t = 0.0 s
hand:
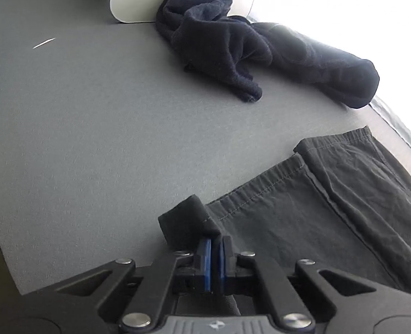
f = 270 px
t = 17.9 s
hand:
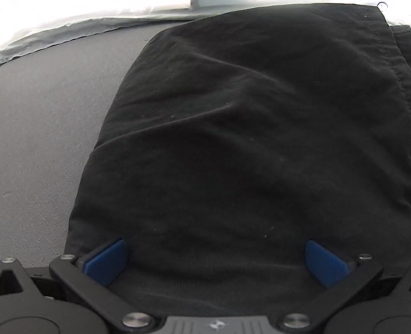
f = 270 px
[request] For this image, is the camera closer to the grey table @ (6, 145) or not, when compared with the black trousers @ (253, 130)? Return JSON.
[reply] {"estimate": false}
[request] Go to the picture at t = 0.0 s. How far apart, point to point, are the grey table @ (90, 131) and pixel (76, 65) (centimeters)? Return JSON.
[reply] {"estimate_cm": 14.5}
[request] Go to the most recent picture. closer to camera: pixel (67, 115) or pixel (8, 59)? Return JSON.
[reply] {"estimate": "pixel (67, 115)"}
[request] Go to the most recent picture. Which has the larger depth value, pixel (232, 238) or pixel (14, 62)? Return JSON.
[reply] {"estimate": "pixel (14, 62)"}
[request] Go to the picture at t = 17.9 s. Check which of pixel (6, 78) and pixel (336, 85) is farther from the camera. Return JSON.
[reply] {"estimate": "pixel (6, 78)"}
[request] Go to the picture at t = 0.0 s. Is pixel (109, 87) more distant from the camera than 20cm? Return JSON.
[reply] {"estimate": true}
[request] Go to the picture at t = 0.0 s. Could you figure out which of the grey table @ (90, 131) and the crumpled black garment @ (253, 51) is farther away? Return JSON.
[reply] {"estimate": "crumpled black garment"}
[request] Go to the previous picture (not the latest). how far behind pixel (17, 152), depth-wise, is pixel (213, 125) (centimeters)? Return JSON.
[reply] {"estimate_cm": 10.4}
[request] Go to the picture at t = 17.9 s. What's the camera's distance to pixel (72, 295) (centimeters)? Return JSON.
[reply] {"estimate_cm": 7.4}
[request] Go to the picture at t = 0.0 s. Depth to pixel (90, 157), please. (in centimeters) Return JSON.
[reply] {"estimate_cm": 25.5}
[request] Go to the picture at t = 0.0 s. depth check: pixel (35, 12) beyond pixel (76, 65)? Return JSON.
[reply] {"estimate": true}
